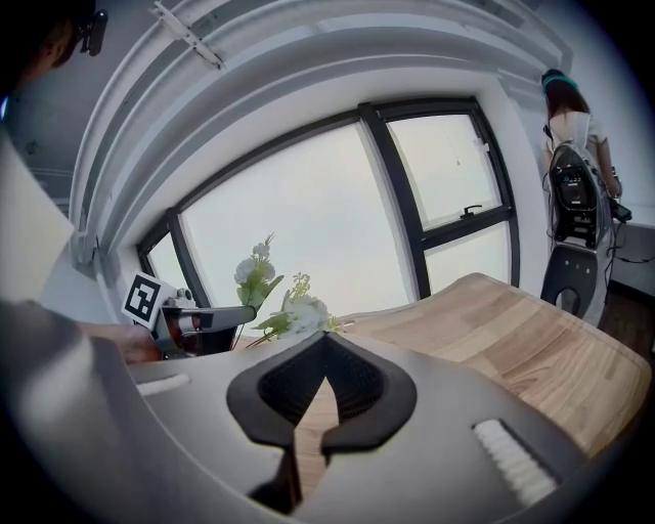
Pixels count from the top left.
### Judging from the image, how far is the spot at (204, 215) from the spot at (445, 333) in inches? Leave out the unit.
60.8

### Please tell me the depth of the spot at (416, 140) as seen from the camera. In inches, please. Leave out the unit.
29.3

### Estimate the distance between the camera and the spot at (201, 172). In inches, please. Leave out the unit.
30.2

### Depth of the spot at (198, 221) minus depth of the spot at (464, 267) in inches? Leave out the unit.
6.0

